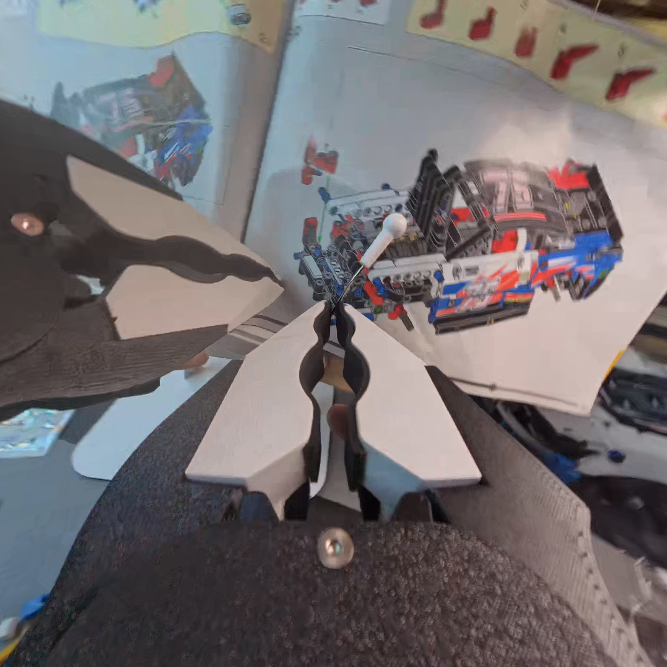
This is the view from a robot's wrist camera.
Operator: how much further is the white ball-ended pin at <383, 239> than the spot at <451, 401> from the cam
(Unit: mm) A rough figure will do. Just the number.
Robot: 78
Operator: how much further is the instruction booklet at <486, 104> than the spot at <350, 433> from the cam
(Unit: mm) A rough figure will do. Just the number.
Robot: 76
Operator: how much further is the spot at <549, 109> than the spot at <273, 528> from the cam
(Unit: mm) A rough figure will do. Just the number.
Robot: 99
